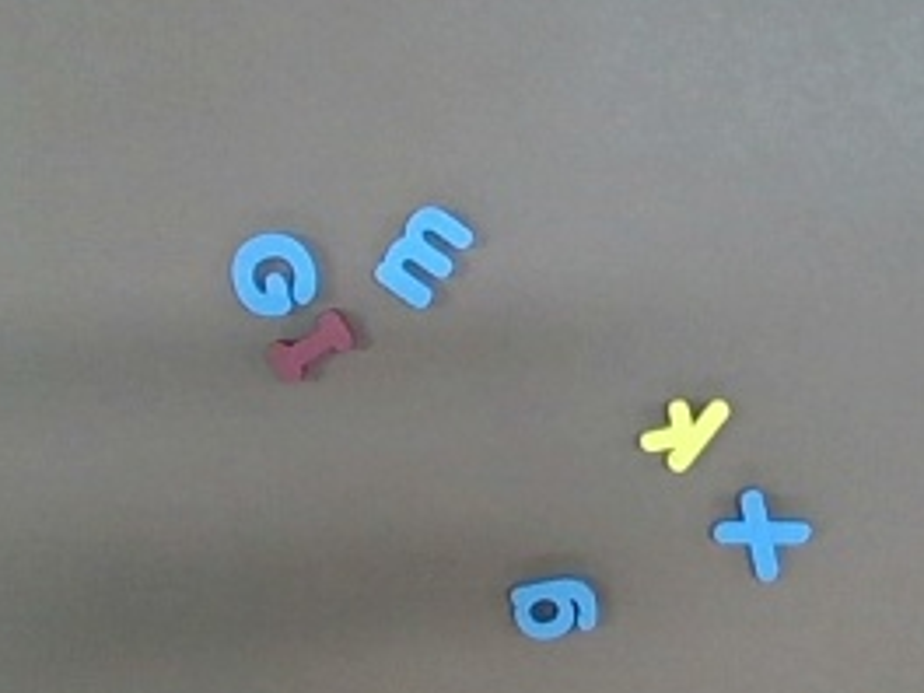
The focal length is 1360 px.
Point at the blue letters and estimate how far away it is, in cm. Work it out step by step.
Pixel: (551, 607)
Edge pixels: (512, 615), (598, 602)
Apparent size = √((598 − 512)² + (615 − 602)²) = 87 px
Actual size ≈ 3.5 cm
Distance = focal length × actual size ÷ apparent size = 1360 × 3.5 ÷ 87 = 54.7 cm
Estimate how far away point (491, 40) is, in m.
0.508
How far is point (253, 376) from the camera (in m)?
0.529
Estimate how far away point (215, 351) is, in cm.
52.7
